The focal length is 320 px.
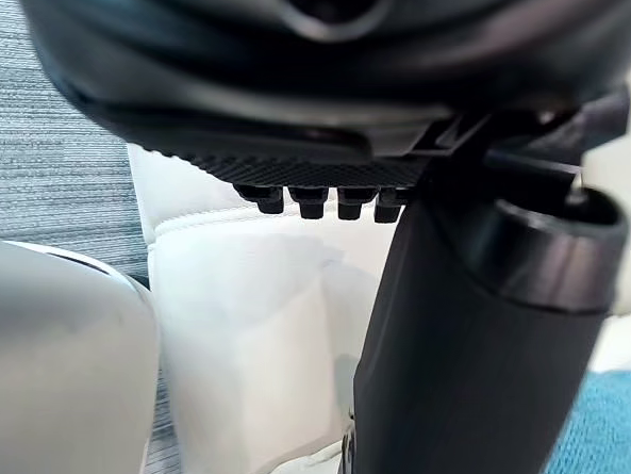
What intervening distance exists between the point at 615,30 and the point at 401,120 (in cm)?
3.0

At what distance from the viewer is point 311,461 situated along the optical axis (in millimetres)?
218

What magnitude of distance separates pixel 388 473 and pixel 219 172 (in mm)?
77

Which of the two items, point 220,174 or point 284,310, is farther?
point 284,310

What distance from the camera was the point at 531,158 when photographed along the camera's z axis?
0.05 metres

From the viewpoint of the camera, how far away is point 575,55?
0.138ft

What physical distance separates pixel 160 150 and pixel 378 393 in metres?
0.07

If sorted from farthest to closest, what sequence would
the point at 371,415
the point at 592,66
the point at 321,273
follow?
1. the point at 321,273
2. the point at 371,415
3. the point at 592,66

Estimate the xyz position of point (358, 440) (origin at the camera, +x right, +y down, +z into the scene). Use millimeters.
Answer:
(11, 51, 77)

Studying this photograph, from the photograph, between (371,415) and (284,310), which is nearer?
(371,415)

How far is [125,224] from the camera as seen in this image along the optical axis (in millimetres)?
548

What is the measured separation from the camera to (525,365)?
48mm

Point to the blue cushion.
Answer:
(611, 437)

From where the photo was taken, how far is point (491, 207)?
1.89 inches

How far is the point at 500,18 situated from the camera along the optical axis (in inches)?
1.58

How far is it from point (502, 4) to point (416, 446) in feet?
0.24

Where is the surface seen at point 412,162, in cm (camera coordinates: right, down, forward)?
(1.9, -1.5, 6.2)

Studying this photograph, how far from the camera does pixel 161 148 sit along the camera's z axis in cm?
6.3
